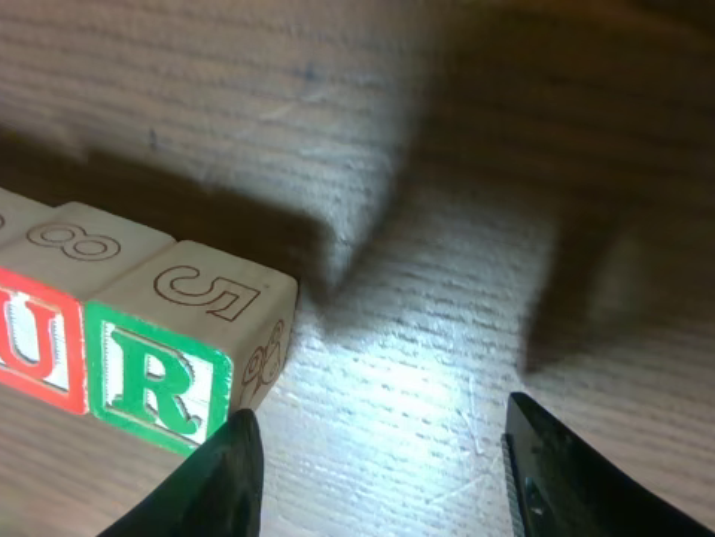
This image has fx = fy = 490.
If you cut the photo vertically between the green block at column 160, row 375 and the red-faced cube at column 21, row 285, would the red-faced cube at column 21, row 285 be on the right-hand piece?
no
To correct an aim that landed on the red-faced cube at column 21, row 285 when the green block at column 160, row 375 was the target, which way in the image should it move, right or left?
right
